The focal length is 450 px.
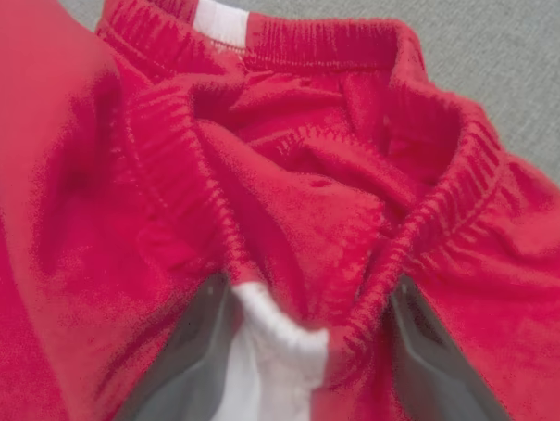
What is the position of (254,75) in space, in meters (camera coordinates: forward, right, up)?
(0.170, -0.009, 0.048)

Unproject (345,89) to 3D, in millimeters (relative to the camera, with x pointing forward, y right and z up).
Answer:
(163, 23, 42)

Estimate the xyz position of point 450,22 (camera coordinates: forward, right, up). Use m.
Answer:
(0.194, 0.072, 0.079)

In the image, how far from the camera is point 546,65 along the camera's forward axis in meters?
0.181

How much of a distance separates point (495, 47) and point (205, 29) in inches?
4.58

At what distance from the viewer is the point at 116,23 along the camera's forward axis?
5.97 inches

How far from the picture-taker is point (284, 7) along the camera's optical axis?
20.3cm

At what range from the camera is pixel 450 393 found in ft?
0.228

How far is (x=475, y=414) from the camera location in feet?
0.212

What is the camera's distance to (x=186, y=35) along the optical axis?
0.147m

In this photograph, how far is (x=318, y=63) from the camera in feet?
0.558

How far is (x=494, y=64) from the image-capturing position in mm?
182

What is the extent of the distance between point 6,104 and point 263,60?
0.092 m

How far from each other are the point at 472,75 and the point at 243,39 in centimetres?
9.0

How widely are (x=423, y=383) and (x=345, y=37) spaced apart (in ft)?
0.417

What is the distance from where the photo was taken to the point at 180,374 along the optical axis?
7.6 centimetres
